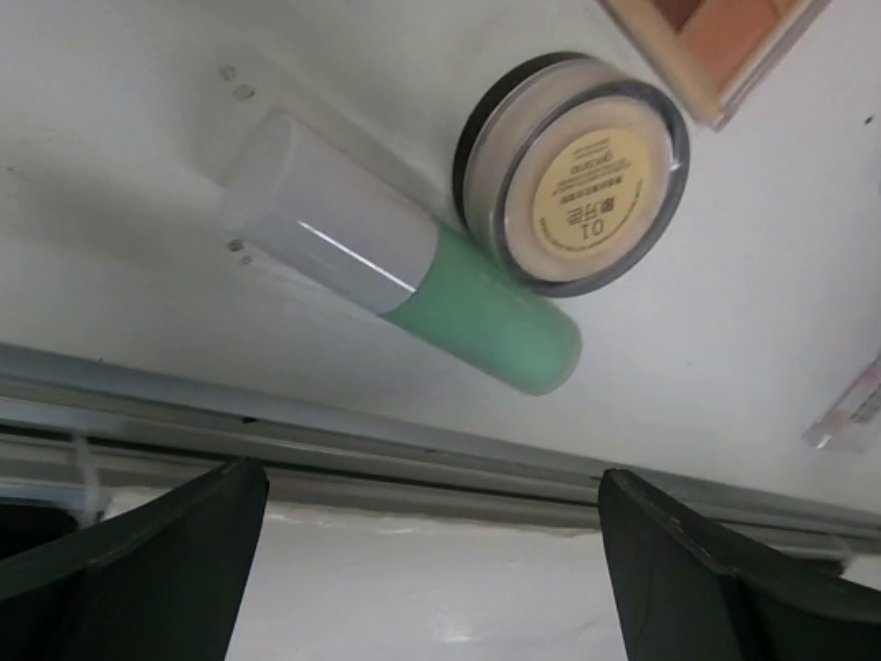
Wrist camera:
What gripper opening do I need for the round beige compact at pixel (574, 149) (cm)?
Something like 6.6 cm.
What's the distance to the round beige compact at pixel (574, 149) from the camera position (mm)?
164 mm or so.
